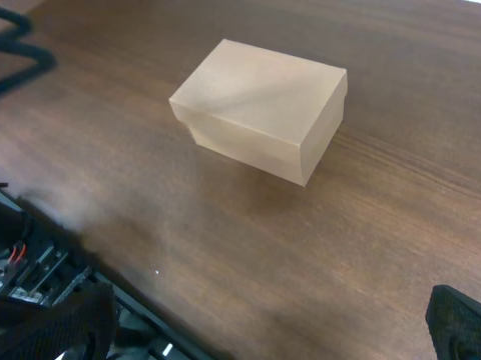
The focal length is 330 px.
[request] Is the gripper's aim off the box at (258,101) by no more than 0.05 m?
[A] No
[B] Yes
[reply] B
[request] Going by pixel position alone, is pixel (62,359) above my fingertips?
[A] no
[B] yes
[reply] A
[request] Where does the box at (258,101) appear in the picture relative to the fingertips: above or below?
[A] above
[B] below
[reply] A
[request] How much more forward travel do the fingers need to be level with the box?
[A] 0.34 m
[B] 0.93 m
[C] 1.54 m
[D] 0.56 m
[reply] A
